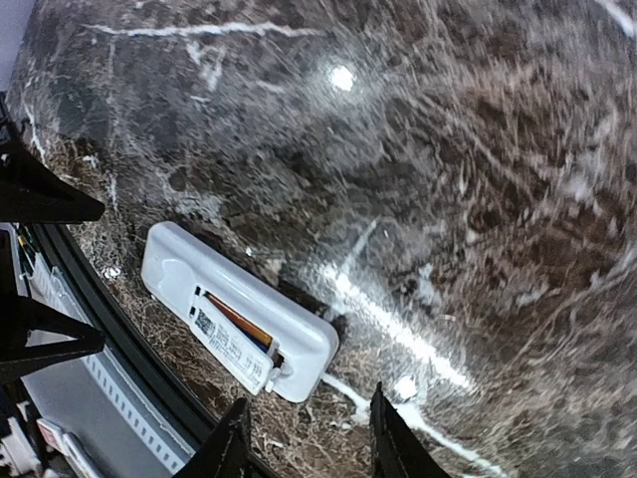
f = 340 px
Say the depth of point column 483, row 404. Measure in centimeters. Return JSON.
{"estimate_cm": 13.6}

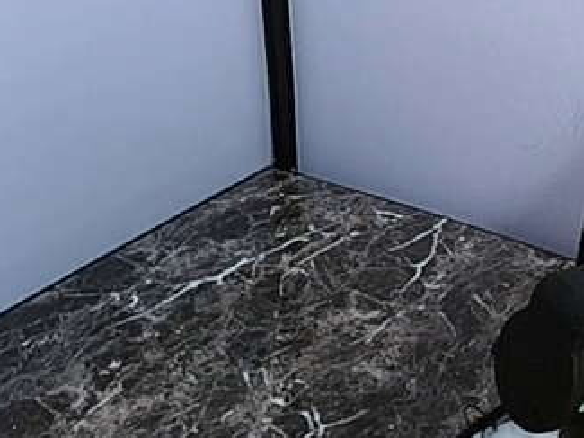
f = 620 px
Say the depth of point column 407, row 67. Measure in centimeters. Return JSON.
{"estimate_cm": 84.1}

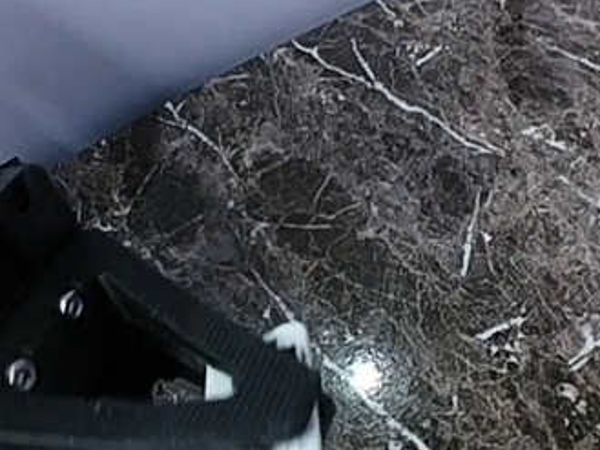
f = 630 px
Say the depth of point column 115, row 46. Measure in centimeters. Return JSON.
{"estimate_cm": 65.6}

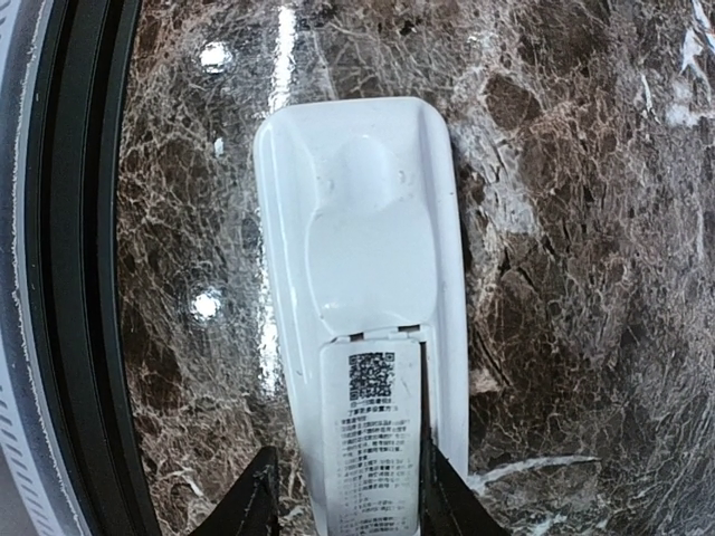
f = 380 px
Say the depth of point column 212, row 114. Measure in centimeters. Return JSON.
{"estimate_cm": 10.9}

